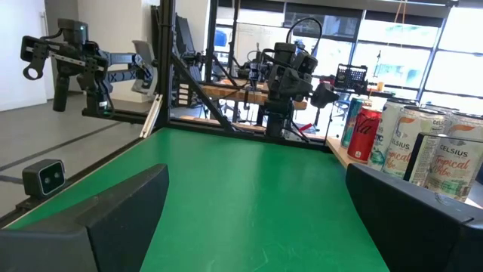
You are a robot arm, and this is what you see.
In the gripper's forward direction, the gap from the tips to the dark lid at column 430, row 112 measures 12.2 in.
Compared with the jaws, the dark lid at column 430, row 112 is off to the right.
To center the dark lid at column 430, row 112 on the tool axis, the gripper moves 12.4 in to the right and 2.1 in down.
